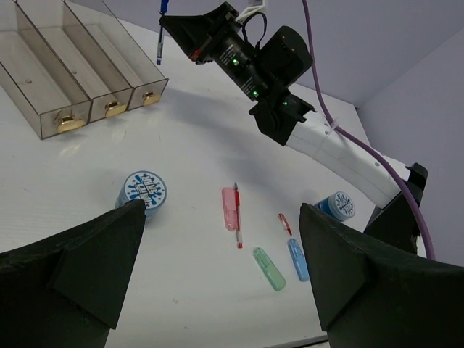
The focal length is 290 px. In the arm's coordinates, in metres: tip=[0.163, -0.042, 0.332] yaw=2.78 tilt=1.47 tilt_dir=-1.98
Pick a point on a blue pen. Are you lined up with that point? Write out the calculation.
Blue pen: at (163, 10)
Where the gripper would land, going straight down: (109, 300)
Offset right in the image ≈ -0.045 m (as if seen from straight overhead; perspective puts the point's pixel right of the landing spot)
Offset up in the image ≈ 0.420 m
Image right, in the arm's axes = (cos(yaw), sin(yaw)) = (cos(2.78), sin(2.78)) = (-0.935, 0.354)
Image up, in the arm's axes = (-sin(yaw), cos(yaw)) = (-0.354, -0.935)
Move = offset right × image right + offset up × image up = -0.045 × (-0.935, 0.354) + 0.420 × (-0.354, -0.935) = (-0.107, -0.409) m
Goal = tip + move = (0.163, -0.042) + (-0.107, -0.409) = (0.056, -0.451) m
Distance to move = √((-0.107)² + (-0.409)²) = 0.423 m
Lined up (within 0.02 m)? 0.423 ≥ 0.02, so no
